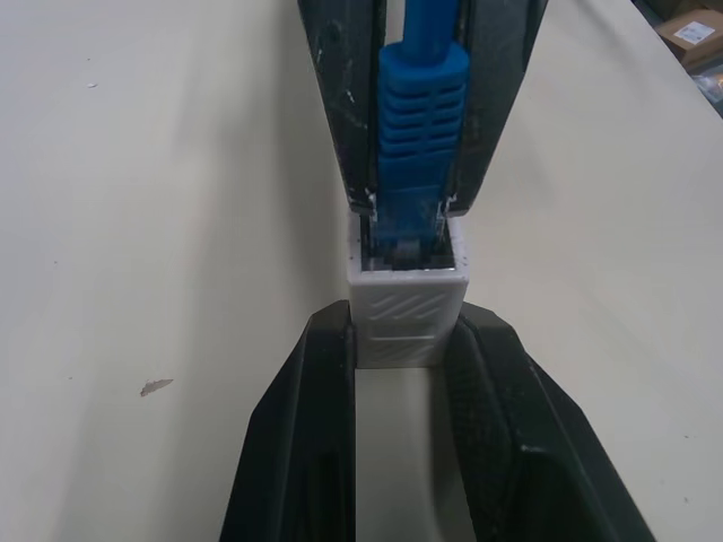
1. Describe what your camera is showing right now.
Dark gripper fingers hold a small white coupler over a pale surface while another dark gripper holds a blue cable plug at its opening.
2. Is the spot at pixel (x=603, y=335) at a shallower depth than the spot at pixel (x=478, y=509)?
Nope
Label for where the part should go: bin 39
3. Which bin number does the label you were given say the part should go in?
Bin 39
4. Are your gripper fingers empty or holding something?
Holding something
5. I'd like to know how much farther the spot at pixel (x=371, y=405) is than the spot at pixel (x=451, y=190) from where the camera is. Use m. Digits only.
0.024
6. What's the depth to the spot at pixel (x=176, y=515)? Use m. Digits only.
0.082
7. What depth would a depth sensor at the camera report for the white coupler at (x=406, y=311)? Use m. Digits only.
0.079
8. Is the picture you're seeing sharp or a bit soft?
A bit soft
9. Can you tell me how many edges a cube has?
12 edges
